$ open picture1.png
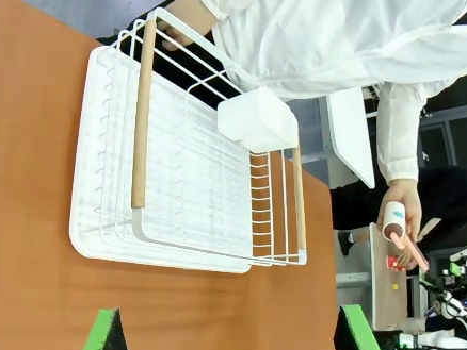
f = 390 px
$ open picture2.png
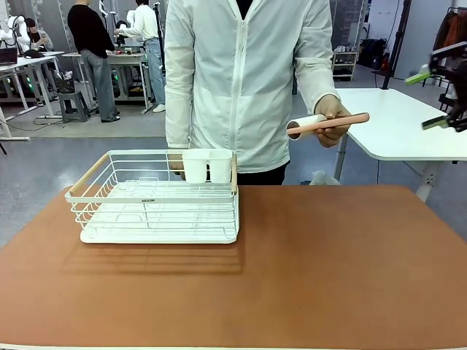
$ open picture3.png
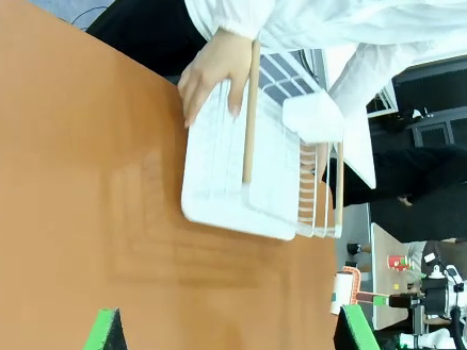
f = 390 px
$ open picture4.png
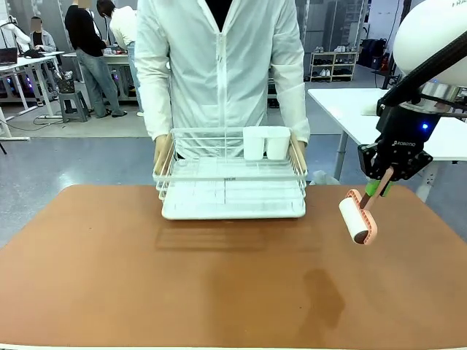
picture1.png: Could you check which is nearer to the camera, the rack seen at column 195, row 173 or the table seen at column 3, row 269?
the table
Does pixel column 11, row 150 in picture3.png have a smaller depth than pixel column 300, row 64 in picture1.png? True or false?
true
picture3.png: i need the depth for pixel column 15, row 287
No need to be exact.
approximately 37 cm
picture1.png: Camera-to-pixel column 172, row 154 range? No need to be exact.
approximately 65 cm
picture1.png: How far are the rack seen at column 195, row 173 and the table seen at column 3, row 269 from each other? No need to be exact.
approximately 39 cm
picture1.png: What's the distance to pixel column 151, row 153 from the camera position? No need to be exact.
approximately 60 cm
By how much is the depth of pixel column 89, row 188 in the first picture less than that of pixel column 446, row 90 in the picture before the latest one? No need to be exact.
300 cm
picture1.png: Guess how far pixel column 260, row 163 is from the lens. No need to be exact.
approximately 92 cm
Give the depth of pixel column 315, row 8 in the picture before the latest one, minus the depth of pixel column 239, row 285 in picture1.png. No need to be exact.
-11 cm
